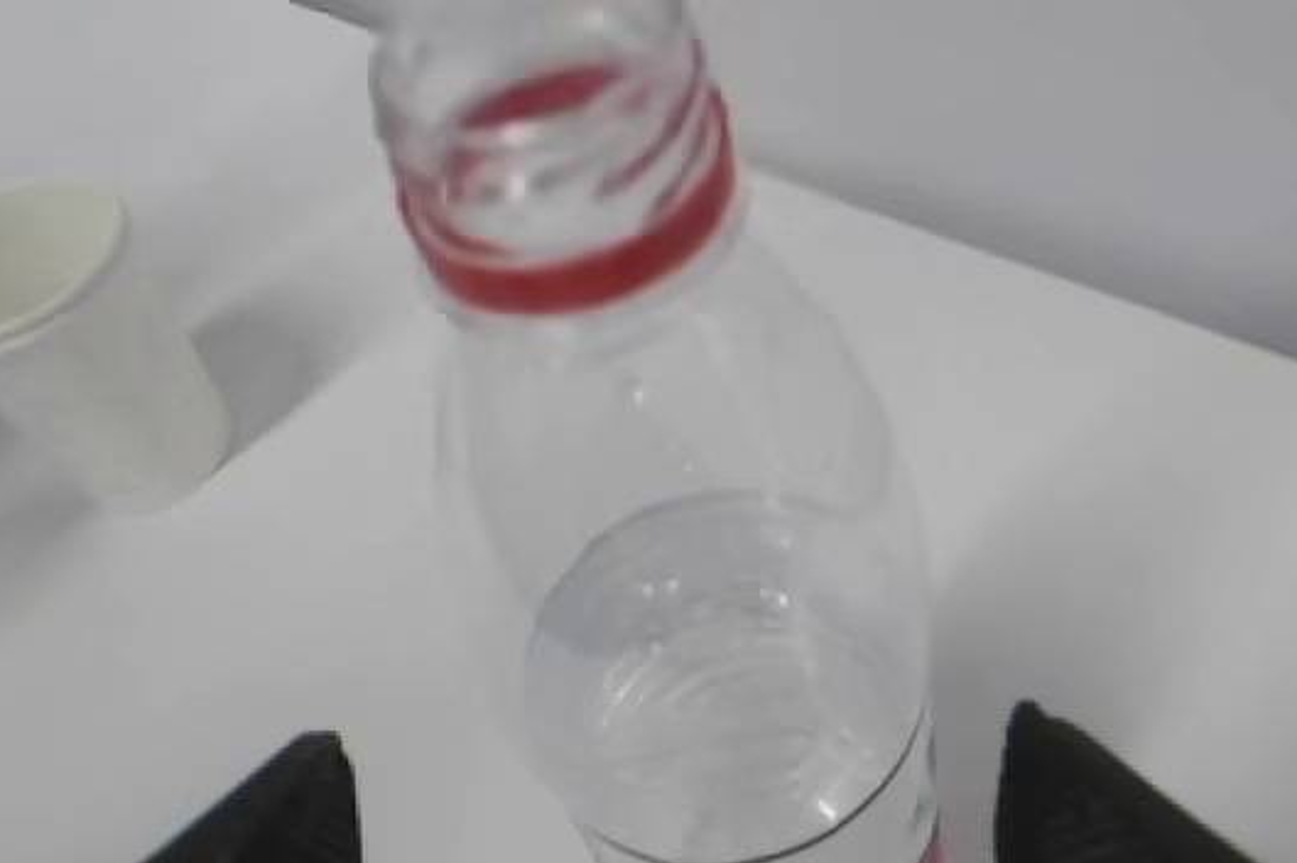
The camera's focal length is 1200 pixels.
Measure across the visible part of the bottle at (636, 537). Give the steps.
Physical span ≈ 14.0 cm
Edge pixels: (457, 570), (909, 489)
Apparent span = √((909 − 457)² + (570 − 489)²) = 459 px
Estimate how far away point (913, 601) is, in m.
0.333
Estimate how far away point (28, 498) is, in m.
0.428
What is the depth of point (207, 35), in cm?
60.8
